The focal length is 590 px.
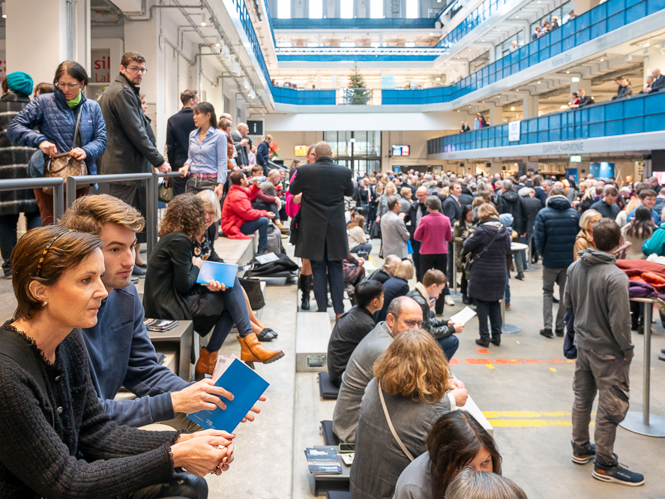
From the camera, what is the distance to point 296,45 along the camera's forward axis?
47.6 metres

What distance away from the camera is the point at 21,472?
156 centimetres

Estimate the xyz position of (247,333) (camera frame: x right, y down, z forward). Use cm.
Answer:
(-65, 64, 449)

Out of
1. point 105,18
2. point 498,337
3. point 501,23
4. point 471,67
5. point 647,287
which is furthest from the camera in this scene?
point 471,67

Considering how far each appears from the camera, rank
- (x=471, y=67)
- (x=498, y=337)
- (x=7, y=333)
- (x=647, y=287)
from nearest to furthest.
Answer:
(x=7, y=333)
(x=647, y=287)
(x=498, y=337)
(x=471, y=67)

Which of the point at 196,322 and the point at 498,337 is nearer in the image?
the point at 196,322

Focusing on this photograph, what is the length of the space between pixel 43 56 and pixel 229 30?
7801mm

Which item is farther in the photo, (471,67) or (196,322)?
(471,67)

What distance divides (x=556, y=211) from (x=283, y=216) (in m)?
9.11

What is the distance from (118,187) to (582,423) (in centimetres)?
442

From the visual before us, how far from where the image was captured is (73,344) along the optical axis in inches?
74.2

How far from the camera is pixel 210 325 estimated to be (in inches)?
179

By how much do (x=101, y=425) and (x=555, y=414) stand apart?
5.24 metres

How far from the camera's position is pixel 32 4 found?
8002 mm

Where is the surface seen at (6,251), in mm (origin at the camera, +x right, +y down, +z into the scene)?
(-2523, 12, 4506)

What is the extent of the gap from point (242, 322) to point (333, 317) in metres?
4.27

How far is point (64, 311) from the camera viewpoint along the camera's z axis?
1.69 m

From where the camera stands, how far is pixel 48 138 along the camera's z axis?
4.30 m

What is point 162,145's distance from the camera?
42.7 ft

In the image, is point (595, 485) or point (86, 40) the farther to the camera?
point (86, 40)

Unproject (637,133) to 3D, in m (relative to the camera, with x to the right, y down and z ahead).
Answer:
(8.74, -3.33, 16.96)

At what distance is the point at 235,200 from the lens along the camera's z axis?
903 centimetres

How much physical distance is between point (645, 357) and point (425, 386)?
345cm
